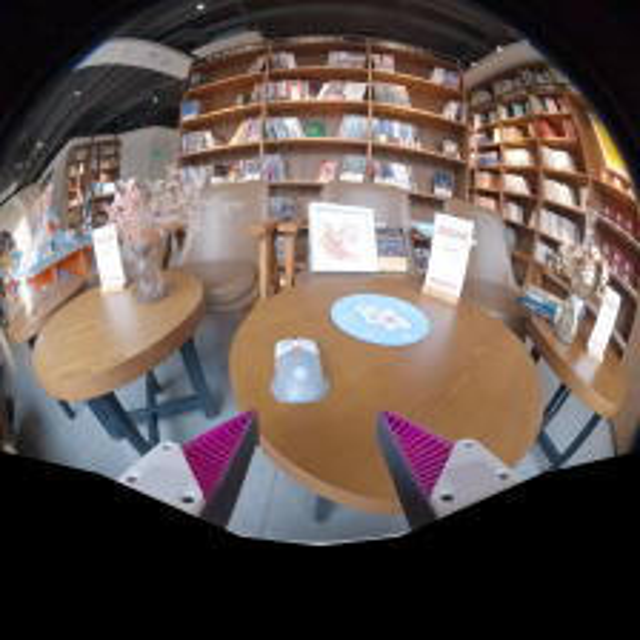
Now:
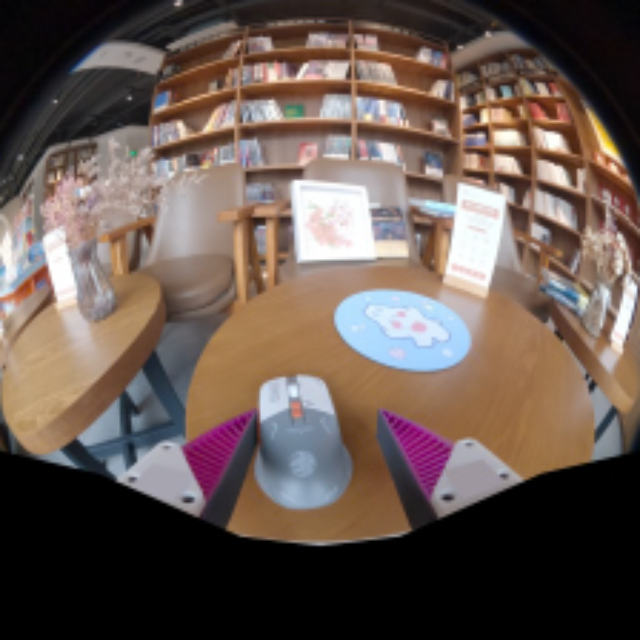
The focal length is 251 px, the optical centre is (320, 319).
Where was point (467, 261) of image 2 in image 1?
[441, 275]
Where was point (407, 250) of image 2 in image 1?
[405, 265]
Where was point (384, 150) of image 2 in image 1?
[396, 170]
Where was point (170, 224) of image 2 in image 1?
[201, 230]
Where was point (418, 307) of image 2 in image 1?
[394, 306]
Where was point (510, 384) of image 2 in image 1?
[452, 361]
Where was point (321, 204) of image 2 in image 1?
[333, 223]
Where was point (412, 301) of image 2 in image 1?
[391, 303]
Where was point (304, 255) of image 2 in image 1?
[317, 266]
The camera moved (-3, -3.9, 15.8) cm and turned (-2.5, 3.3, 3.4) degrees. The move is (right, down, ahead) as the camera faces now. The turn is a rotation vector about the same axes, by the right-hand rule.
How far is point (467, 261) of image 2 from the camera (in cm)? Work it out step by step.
In image 1: (441, 275)
Lens distortion: too large to triangulate
Estimated depth ~ 43.9 cm
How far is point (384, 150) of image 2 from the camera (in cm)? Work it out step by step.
In image 1: (396, 170)
Lens distortion: too large to triangulate
Estimated depth ~ 149.5 cm
